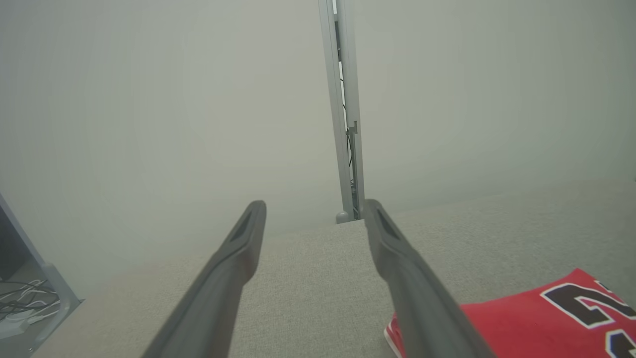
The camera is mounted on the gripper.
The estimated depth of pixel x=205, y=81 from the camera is 23.3 inches.
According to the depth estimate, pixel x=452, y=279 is 11.2 inches from the camera.
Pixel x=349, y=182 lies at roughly 28.6 inches from the camera.
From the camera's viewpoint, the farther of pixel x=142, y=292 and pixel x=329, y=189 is pixel x=329, y=189.
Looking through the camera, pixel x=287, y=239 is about 17.1 inches away.
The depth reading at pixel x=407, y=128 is 26.9 inches.
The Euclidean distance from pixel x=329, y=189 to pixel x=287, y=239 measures 12.3 inches.
